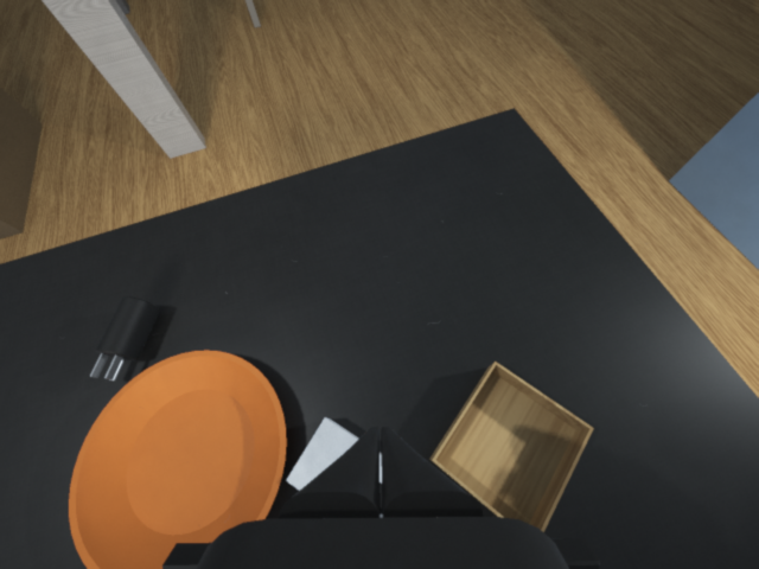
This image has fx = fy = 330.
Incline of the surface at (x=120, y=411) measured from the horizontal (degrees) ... 32
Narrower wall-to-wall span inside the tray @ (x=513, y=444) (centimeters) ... 7
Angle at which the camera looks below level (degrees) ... 64
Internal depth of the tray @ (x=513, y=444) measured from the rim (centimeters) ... 2
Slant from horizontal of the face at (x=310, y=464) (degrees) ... 0
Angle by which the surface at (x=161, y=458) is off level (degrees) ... 0
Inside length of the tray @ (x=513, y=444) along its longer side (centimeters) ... 8
